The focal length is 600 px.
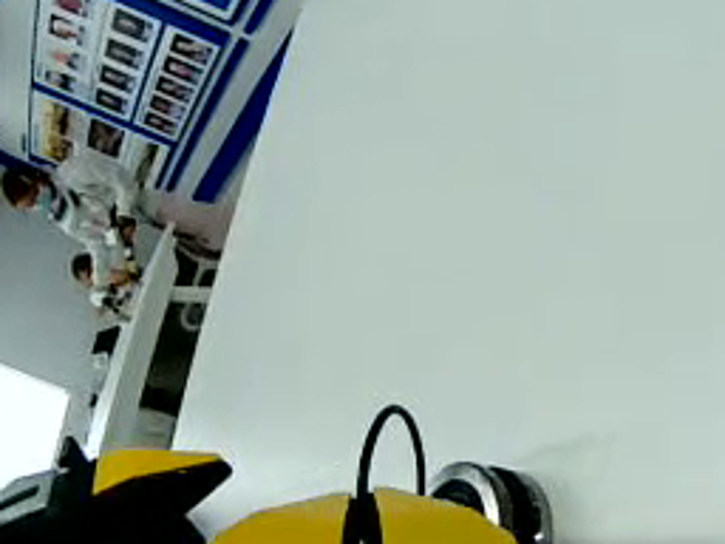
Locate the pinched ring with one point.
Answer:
[380, 434]

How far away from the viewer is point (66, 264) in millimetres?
3935

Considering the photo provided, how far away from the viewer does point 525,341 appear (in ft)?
0.60

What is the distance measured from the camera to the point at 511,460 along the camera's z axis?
16.7 cm

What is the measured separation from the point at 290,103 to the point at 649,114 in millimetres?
589

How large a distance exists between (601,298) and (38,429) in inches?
166.10

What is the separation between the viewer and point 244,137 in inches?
132.52

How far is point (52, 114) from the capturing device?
3.34 m

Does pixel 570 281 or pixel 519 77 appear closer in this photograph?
pixel 570 281

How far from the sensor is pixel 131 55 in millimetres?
2841

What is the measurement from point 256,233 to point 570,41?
45.4 centimetres

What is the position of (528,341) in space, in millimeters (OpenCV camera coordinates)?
(51, 22, 181)

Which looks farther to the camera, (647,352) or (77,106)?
(77,106)

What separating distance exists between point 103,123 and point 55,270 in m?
1.21

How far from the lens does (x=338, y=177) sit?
1.383ft

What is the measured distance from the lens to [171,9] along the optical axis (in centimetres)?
255.7

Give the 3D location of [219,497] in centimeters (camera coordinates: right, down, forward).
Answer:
(-10.5, 16.9, 41.7)

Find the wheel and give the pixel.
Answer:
(494, 502)
